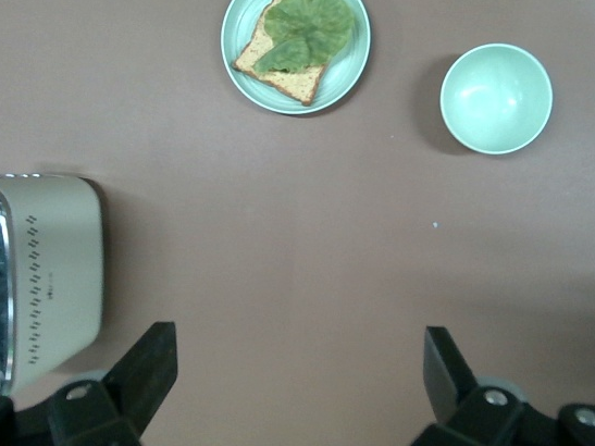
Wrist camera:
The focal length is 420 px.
<question>Suppose the toaster got nudged directly toward the light-blue cup. Would it move to the left or right in the image?</question>
<answer>right</answer>
<question>Is a leftward move in the image the correct choice for getting from the toaster to the light-blue cup?</question>
<answer>no</answer>
